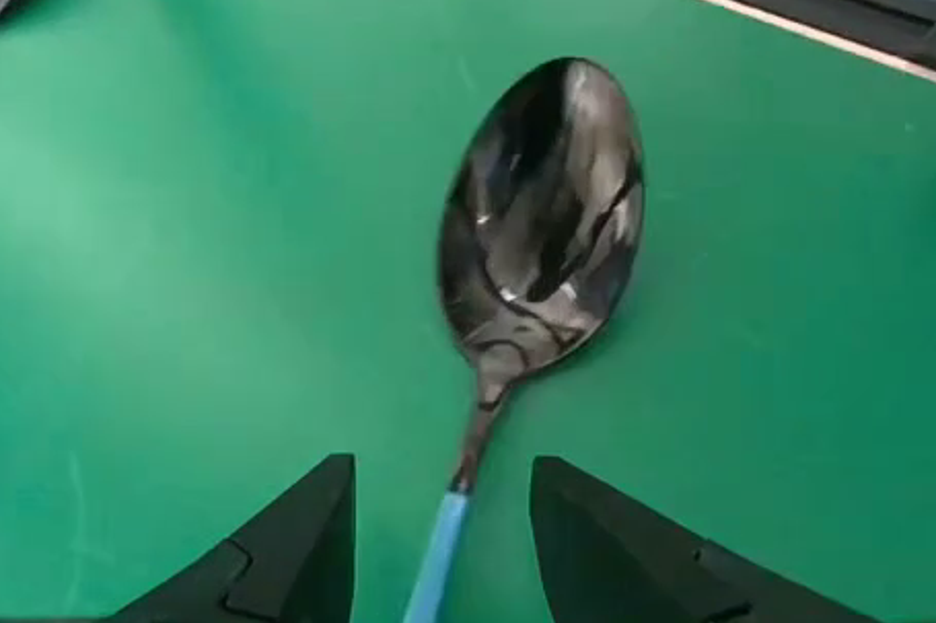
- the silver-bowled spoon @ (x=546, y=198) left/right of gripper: right
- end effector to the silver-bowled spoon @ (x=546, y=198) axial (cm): 4
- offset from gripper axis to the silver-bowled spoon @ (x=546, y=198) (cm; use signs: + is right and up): (2, 4)
